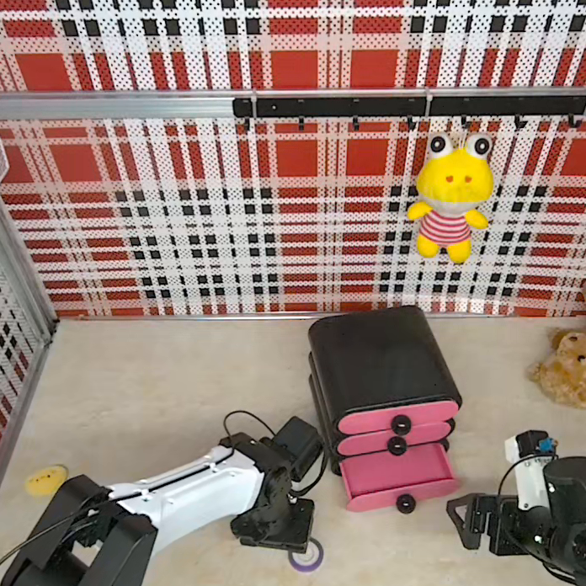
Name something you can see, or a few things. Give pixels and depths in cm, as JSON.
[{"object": "black pink drawer cabinet", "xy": [386, 390], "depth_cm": 92.4}, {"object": "brown teddy bear", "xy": [580, 367], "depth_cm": 104.5}, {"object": "yellow frog plush toy", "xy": [453, 186], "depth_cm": 93.6}]
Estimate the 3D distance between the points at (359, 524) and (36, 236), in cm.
78.1
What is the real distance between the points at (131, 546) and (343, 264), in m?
0.84
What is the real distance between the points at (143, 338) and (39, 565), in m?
0.78
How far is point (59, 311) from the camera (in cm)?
127.6
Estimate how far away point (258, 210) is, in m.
1.10
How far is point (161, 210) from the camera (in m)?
1.10
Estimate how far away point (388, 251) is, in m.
1.18
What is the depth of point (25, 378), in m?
1.22
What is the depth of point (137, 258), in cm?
118.6
